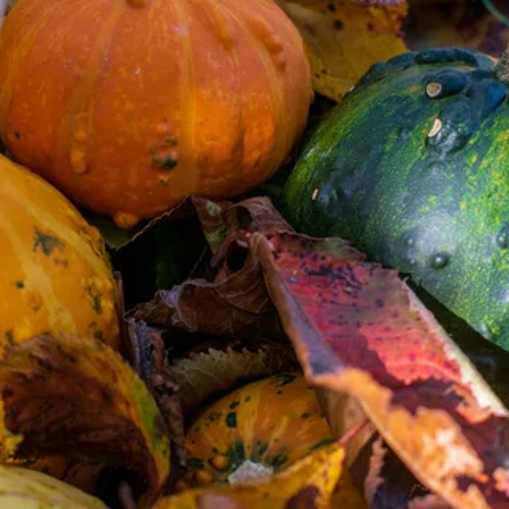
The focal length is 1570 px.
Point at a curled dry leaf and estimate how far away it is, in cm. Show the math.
Position in the image: (83, 406)
Endpoints: (3, 357), (170, 462)
Size in the image = √((170 − 3)² + (462 − 357)²) = 197 px
Real size ≈ 5.0 cm
Depth = focal length × real size ÷ size in the image = 1570 × 5.0 ÷ 197 = 39.8 cm
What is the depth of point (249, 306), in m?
0.461
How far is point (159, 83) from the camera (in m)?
0.466
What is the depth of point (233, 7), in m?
0.490
